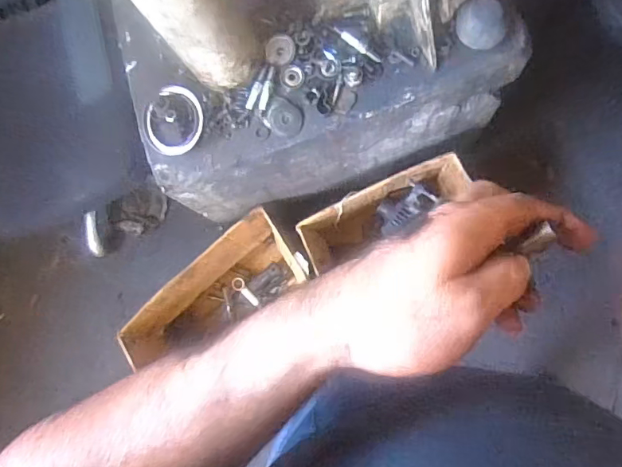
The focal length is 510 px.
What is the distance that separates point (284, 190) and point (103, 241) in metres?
0.684

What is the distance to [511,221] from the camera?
23.9cm

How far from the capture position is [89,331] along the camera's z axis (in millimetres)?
1686

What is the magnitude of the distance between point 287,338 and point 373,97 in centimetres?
60.5

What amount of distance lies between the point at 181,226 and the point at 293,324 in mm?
1302

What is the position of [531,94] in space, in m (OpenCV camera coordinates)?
(0.553, -0.348, 1.279)

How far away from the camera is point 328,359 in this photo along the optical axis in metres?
0.219

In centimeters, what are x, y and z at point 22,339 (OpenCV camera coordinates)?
(-87.6, 32.3, 155.2)

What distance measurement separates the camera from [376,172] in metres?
1.144

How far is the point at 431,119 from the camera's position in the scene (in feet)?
2.970

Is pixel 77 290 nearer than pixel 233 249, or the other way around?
pixel 233 249

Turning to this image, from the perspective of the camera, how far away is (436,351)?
0.698ft

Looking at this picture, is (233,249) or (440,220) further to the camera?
(233,249)

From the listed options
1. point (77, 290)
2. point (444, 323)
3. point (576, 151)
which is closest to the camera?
point (444, 323)

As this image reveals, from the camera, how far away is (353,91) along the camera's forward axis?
2.496 feet

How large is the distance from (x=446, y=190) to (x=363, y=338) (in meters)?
0.933

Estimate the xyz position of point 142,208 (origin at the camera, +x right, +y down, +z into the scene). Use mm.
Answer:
(-461, -69, 1401)

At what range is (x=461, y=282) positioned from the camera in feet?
0.691

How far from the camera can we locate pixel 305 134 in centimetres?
78.3

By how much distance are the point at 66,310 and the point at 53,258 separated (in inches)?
7.69

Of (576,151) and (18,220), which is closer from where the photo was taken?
(576,151)

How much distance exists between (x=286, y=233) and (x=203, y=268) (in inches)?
8.18

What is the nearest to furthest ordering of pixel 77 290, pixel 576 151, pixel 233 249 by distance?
1. pixel 233 249
2. pixel 576 151
3. pixel 77 290
